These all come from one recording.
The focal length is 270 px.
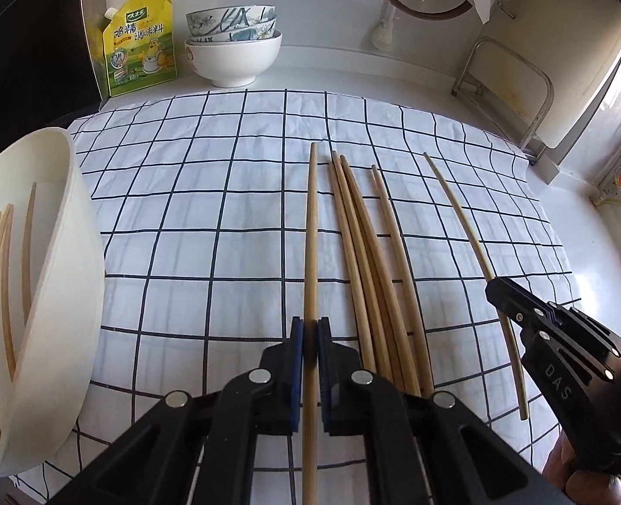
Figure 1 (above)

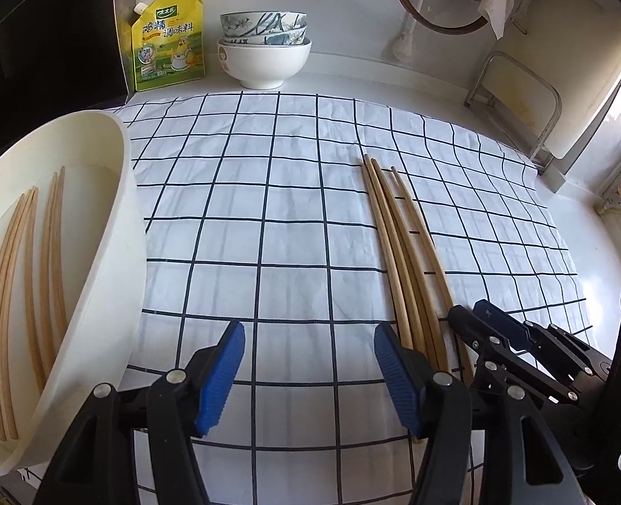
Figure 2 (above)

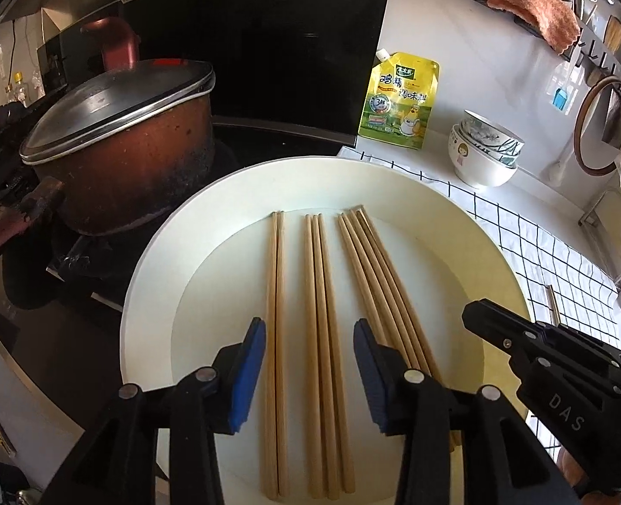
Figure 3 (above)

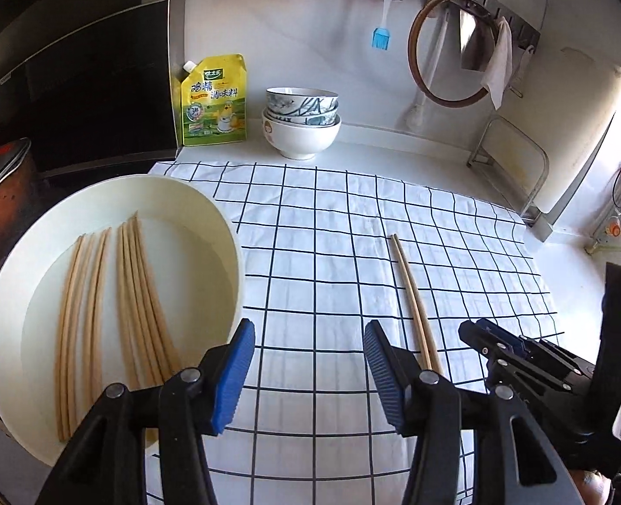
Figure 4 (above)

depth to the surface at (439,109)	0.474 metres
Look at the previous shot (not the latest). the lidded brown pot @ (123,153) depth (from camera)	0.134 metres
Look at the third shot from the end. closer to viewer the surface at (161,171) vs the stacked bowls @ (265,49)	the surface at (161,171)
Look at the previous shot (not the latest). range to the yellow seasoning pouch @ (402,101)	0.394 metres
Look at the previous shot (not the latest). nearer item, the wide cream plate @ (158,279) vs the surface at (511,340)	the surface at (511,340)
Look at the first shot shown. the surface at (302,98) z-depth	0.274 metres
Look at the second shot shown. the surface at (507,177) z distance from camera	0.305 metres
